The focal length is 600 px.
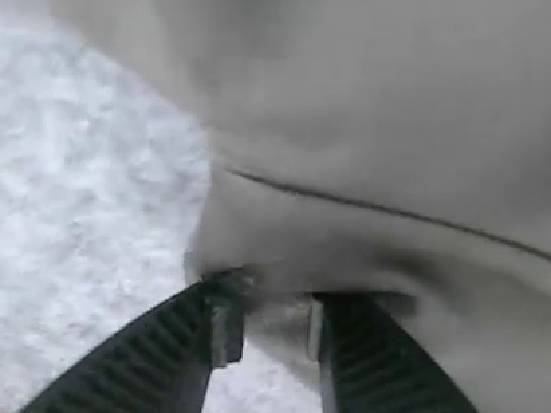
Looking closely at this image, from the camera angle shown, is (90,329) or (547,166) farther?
(90,329)

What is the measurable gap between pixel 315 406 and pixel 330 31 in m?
0.10

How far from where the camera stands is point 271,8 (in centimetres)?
8.9

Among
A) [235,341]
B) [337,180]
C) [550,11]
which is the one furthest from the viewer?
[235,341]

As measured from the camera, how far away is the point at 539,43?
86 millimetres

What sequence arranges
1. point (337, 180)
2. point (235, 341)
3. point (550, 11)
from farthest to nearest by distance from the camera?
point (235, 341) → point (337, 180) → point (550, 11)

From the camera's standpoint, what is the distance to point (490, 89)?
3.56 inches

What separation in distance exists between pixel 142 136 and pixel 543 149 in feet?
0.22

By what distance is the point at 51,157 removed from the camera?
0.12m

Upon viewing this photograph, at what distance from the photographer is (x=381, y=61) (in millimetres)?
90

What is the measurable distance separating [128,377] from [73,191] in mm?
41

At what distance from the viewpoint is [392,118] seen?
0.312 ft

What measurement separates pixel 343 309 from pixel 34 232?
6.6 cm

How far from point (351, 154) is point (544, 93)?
0.100 ft

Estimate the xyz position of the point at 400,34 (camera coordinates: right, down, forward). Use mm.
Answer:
(18, -25, 88)

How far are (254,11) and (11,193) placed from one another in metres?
0.07

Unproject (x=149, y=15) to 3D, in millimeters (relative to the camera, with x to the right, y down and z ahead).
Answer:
(-19, -29, 90)

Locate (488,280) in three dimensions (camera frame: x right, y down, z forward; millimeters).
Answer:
(40, 14, 114)

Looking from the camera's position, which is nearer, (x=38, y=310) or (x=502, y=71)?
(x=502, y=71)

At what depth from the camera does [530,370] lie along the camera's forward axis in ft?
0.41

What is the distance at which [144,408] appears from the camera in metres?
0.09

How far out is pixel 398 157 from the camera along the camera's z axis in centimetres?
9.9

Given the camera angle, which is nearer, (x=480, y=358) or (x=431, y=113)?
(x=431, y=113)
